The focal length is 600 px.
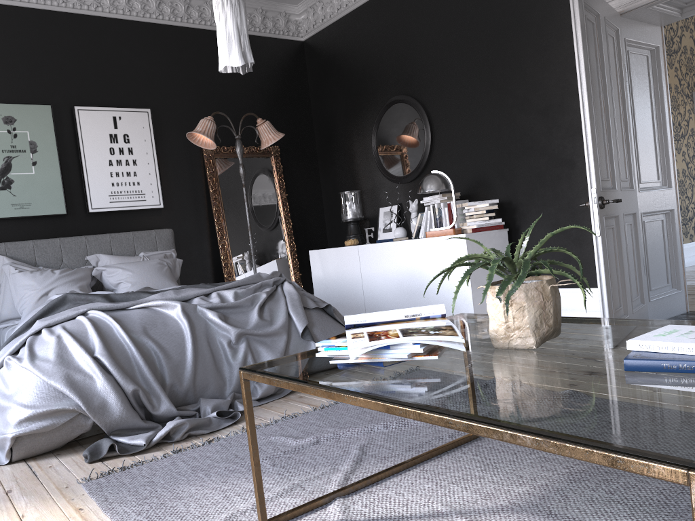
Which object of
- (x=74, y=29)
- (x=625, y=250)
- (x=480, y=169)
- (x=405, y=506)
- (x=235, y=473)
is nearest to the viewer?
(x=405, y=506)

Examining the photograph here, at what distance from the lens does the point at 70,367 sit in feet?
10.8

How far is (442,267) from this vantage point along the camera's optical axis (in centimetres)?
529

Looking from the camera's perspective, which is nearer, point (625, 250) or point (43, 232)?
point (625, 250)

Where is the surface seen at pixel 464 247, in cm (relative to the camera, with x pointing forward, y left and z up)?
(506, -98, 21)

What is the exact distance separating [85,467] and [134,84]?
4.61 metres

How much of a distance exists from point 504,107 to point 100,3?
4.18 m

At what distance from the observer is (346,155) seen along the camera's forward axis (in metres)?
7.23

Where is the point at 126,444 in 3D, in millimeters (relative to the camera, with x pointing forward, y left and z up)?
(3151, 1157, -898)

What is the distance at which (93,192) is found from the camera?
601 cm

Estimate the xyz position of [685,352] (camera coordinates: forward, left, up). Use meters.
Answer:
(1.36, -0.76, -0.18)

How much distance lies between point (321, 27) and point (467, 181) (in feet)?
9.67

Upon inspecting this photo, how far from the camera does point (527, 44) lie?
5087 millimetres

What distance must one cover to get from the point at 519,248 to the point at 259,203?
559cm

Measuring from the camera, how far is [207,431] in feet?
10.6

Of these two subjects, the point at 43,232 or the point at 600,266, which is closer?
the point at 600,266

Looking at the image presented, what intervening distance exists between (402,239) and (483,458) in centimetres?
358

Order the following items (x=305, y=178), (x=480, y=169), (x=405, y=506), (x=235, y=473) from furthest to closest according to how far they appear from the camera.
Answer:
(x=305, y=178) → (x=480, y=169) → (x=235, y=473) → (x=405, y=506)

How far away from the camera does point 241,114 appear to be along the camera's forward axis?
7081 mm

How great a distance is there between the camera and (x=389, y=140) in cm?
654

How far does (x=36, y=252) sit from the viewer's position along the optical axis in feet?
18.3

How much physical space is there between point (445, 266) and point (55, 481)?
11.4 ft

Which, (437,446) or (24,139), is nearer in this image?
(437,446)
